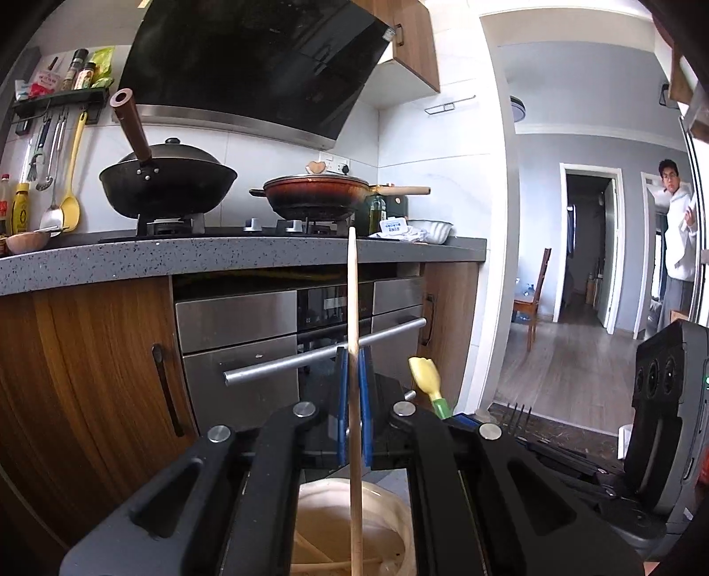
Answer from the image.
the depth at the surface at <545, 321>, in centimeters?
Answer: 277.3
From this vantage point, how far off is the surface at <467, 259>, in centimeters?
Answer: 84.3
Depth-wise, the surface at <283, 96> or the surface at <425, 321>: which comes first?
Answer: surface at <425, 321>
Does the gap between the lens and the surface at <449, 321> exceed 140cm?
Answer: no
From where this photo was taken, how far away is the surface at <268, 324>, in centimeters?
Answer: 41.3
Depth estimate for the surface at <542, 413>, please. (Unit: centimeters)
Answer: 107.3
